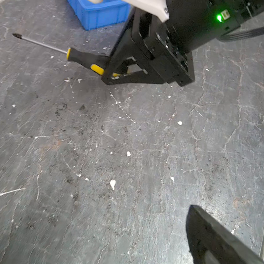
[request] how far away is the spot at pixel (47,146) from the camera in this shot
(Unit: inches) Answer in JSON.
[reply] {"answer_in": 11.9}
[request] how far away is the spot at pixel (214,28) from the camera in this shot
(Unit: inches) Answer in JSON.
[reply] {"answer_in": 7.2}
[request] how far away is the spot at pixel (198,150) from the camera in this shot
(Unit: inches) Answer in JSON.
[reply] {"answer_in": 14.1}
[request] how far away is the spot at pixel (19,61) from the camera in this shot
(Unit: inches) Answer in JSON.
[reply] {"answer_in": 14.8}
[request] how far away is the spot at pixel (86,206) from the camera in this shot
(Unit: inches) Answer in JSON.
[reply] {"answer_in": 10.9}
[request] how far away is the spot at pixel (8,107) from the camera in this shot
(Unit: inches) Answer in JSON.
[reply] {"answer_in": 12.5}
